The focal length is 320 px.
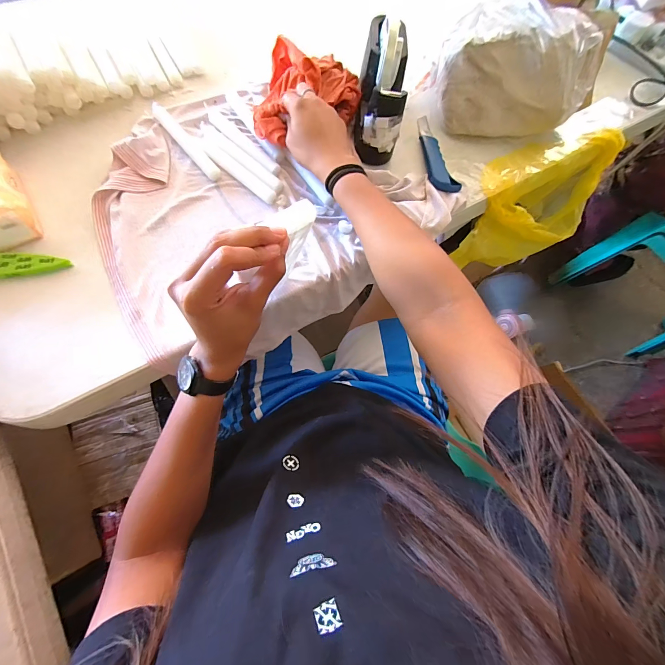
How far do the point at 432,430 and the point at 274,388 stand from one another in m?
0.30

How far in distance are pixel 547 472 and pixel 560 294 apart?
137.0cm

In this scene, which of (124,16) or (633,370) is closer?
(124,16)

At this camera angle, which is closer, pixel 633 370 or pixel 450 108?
pixel 450 108

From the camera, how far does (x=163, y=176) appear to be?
18.34 inches

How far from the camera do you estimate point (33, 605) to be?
0.994 feet

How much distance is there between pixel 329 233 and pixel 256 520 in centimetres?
35.3

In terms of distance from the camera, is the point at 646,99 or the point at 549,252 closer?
the point at 646,99

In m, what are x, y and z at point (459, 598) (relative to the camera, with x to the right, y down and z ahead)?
(0.071, 0.148, 0.180)

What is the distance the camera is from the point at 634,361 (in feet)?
4.05

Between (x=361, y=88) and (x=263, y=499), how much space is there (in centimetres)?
57.7

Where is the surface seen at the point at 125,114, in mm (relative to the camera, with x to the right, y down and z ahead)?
(-325, -340, 505)

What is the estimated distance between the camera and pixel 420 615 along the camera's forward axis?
0.18 m

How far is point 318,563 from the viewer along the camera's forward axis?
0.709 feet

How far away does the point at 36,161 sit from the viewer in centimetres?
47.0

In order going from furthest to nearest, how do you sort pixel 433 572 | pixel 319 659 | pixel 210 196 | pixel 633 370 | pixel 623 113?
pixel 633 370
pixel 623 113
pixel 210 196
pixel 433 572
pixel 319 659

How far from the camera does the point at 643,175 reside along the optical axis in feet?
2.91

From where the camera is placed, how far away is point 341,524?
25.0 centimetres

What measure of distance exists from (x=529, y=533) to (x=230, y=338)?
24.8 centimetres

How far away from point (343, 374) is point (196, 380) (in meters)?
0.28

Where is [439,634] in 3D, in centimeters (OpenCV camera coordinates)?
(5.6, 15.7, 16.8)

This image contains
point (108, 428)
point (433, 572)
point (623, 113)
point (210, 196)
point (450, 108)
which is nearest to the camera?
point (433, 572)

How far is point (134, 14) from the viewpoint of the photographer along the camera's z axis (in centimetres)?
57.8
